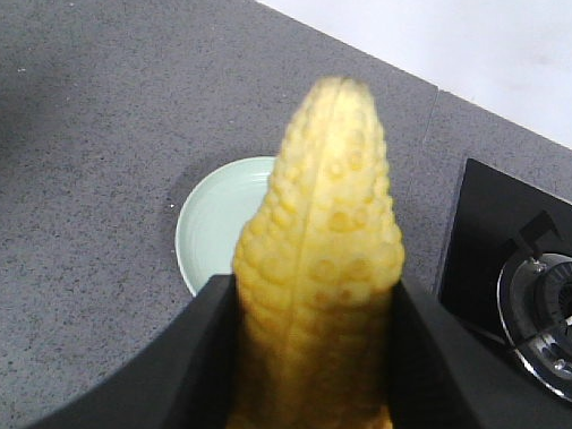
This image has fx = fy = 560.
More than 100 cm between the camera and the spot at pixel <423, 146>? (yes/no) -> No.
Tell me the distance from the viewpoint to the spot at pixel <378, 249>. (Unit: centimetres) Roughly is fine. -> Approximately 10 cm.
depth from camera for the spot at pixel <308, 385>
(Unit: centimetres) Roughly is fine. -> Approximately 11 cm.
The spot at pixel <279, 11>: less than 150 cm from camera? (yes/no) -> Yes.
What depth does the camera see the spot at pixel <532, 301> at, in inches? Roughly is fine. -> Approximately 22 in.
